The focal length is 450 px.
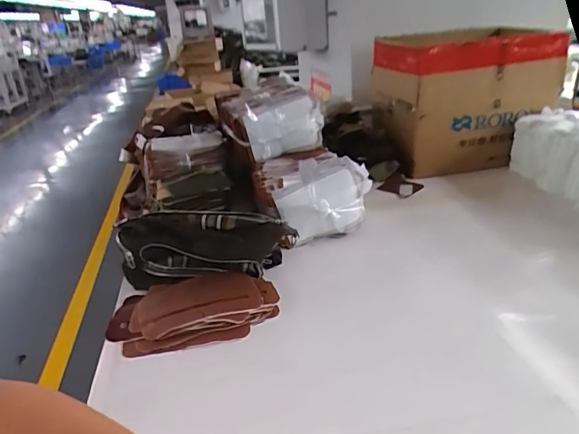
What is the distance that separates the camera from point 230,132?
3.468ft

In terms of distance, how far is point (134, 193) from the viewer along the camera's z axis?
1.26 m

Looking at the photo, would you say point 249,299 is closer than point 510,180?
Yes

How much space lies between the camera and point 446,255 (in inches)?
34.68

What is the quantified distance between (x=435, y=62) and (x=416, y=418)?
79.6 centimetres

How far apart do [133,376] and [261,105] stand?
2.018 ft

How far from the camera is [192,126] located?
3.544 feet

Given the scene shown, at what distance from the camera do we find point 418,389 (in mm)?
570

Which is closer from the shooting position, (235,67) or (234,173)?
(234,173)

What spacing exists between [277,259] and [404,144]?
20.19 inches

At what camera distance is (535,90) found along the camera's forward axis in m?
1.10

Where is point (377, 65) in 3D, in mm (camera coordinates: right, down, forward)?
(245, -423, 1240)

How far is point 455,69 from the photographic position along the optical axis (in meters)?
1.05

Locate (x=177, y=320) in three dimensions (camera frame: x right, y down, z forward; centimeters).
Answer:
(-17.4, 16.1, 69.2)

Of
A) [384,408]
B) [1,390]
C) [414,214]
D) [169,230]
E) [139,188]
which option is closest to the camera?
[1,390]

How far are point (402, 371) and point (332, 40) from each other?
1.24m

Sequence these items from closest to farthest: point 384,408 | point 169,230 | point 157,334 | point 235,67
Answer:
point 384,408
point 157,334
point 169,230
point 235,67

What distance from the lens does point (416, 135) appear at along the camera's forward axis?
1114mm

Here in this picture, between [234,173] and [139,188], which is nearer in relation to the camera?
[234,173]

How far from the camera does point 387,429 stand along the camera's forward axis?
532mm

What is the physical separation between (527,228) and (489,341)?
0.48 metres

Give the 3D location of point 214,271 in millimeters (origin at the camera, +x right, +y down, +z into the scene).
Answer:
(-133, 96, 787)

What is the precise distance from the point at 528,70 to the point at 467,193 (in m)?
0.32
